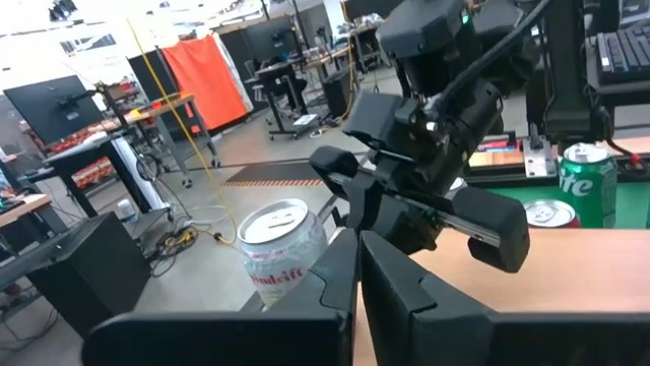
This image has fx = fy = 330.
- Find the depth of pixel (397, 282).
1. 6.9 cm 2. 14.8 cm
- 1. 6.9 cm
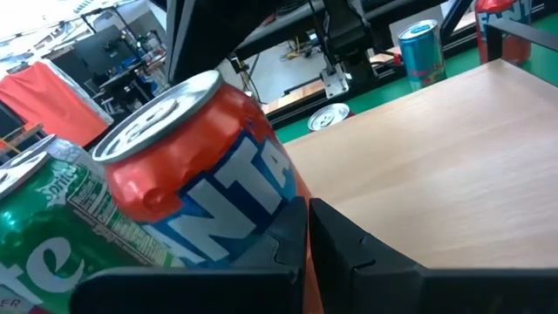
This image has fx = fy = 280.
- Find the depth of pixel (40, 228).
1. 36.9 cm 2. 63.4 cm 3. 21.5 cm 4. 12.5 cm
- 4. 12.5 cm
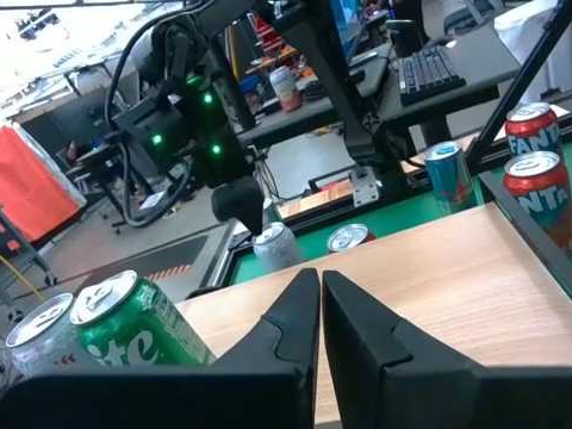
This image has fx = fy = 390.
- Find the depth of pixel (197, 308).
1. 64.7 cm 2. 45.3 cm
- 2. 45.3 cm
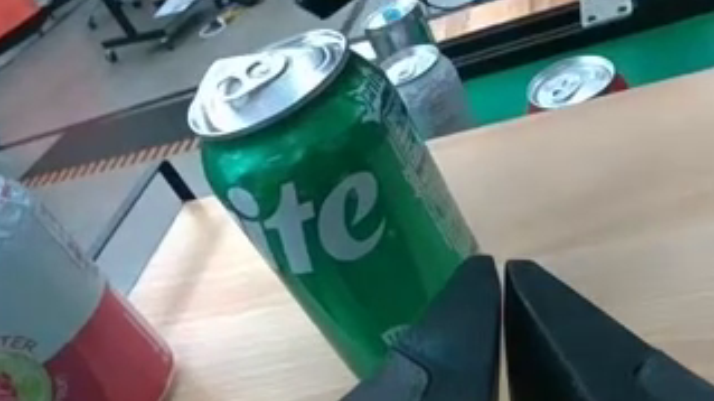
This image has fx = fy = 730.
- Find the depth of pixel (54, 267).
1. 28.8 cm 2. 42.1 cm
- 1. 28.8 cm
